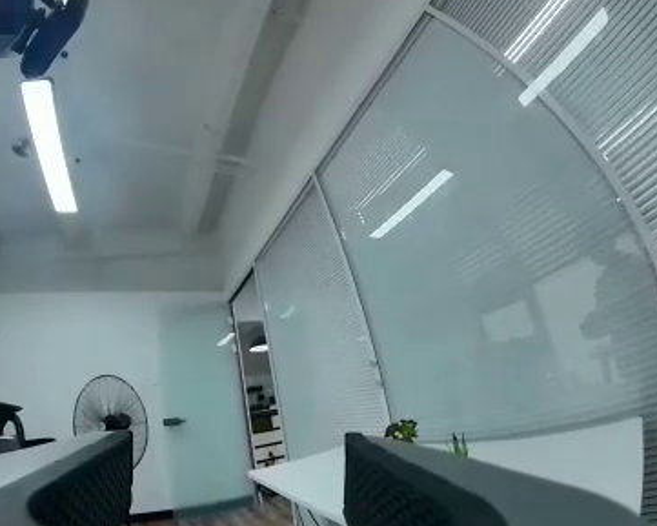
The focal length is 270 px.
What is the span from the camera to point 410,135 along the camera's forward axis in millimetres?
1215

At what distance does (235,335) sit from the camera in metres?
2.89

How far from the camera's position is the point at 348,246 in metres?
1.53

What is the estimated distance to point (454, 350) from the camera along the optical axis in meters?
1.02

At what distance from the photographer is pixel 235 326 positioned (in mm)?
2934

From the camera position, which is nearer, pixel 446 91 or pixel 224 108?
pixel 446 91

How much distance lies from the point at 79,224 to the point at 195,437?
2.77 meters

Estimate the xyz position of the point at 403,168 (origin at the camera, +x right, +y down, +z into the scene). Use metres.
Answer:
(0.338, -0.413, 1.253)

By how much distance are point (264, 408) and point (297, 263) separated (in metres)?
1.80

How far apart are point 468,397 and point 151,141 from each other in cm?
288.6

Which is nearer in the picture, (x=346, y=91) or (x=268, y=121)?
(x=346, y=91)

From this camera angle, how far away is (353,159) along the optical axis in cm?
150.9

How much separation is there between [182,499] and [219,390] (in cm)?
119.1

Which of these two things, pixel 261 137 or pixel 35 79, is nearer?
pixel 35 79

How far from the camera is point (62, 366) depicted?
1673 mm

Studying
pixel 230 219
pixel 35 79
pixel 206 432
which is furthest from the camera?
pixel 230 219

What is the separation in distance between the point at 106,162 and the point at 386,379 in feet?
9.48

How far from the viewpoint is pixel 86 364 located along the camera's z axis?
1828 millimetres

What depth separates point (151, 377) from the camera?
7.095 feet

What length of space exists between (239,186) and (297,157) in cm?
120.0

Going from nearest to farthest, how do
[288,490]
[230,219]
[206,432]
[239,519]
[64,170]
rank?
1. [288,490]
2. [64,170]
3. [239,519]
4. [206,432]
5. [230,219]

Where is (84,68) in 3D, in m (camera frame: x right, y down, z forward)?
(-1.620, -1.565, 1.303)

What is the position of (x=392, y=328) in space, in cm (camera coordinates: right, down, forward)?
(29.1, 28.5, 125.4)
